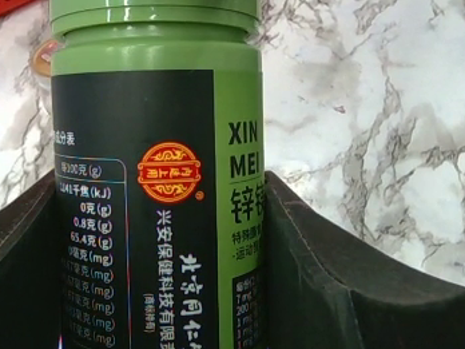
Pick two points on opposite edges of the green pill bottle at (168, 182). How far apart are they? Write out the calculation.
Actual span ≈ 4.5 cm
Opposite edges: (58, 185), (264, 180)
Span in pixels = √((264 − 58)² + (185 − 180)²) = 206 px
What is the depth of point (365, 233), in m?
0.340
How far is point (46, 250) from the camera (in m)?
0.113
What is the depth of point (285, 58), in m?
0.436
